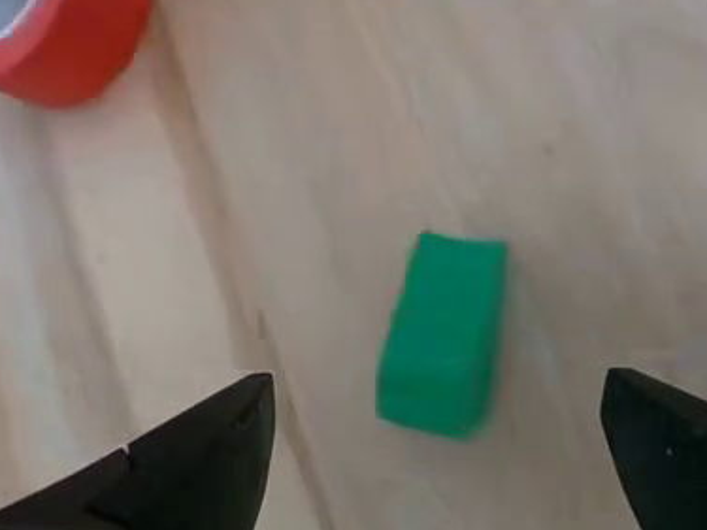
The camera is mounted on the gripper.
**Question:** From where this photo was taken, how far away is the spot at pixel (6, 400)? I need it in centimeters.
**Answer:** 18.2 centimeters

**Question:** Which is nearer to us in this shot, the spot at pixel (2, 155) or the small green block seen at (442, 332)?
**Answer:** the small green block seen at (442, 332)

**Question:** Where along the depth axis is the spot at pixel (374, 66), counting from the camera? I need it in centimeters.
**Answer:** 14.0 centimeters

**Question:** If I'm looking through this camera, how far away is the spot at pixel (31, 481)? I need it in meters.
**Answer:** 0.175 meters

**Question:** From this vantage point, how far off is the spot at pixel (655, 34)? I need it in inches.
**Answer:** 4.6 inches

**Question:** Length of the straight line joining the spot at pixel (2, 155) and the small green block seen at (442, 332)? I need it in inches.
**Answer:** 6.0 inches

